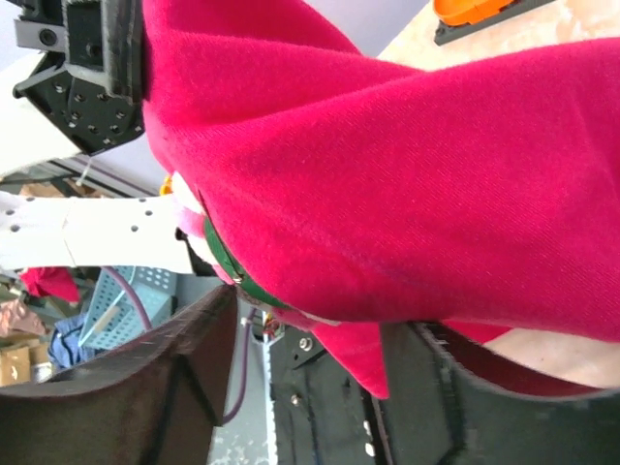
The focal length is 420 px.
Comparing the surface at (x=201, y=66) with the surface at (x=294, y=22), the object at greater depth is the surface at (x=294, y=22).
Between the surface at (x=32, y=361) and the surface at (x=549, y=311), the distance is 149.9 centimeters.
The camera is separated from the surface at (x=32, y=361) by 124.9 centimeters.
